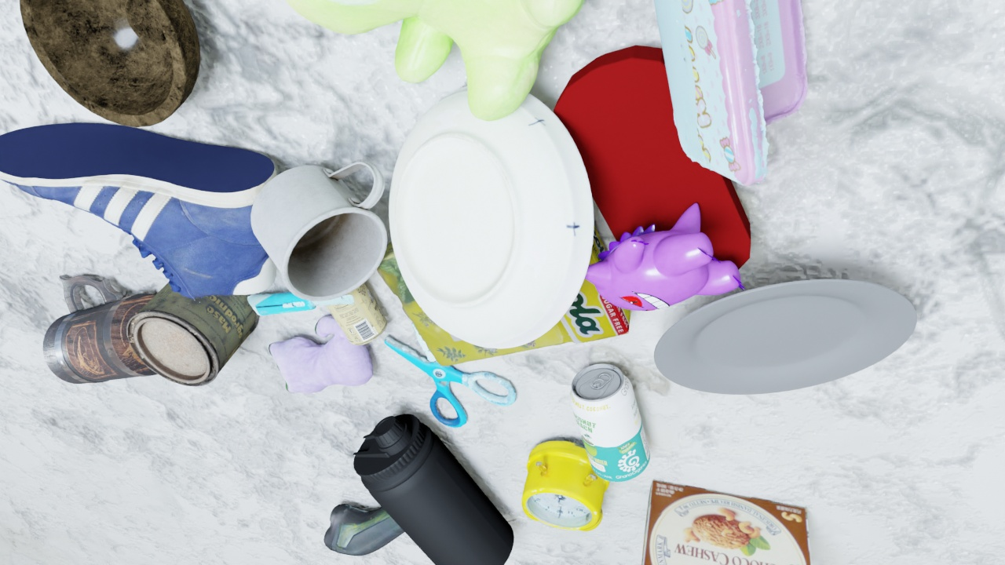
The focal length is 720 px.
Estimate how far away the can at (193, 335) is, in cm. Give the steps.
Edge pixels: (243, 295), (173, 381)
True size ~ 10.4 cm
Size in pixels = sqrt((243 - 173)**2 + (381 - 295)**2) = 111 px
Depth = focal length * true size / size in pixels = 720 * 10.4 / 111 = 67.5 cm
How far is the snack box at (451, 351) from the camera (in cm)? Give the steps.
Edge pixels: (377, 270), (630, 314)
True size ~ 20.5 cm
Size in pixels = sqrt((630 - 377)**2 + (314 - 270)**2) = 257 px
Depth = focal length * true size / size in pixels = 720 * 20.5 / 257 = 57.4 cm
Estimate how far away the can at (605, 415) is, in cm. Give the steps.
Edge pixels: (593, 363), (625, 480)
True size ~ 10.6 cm
Size in pixels = sqrt((625 - 593)**2 + (480 - 363)**2) = 121 px
Depth = focal length * true size / size in pixels = 720 * 10.6 / 121 = 63.1 cm
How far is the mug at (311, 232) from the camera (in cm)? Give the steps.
Edge pixels: (318, 165), (318, 302)
True size ~ 10.3 cm
Size in pixels = 302 - 165 = 137 px
Depth = focal length * true size / size in pixels = 720 * 10.3 / 137 = 54.1 cm
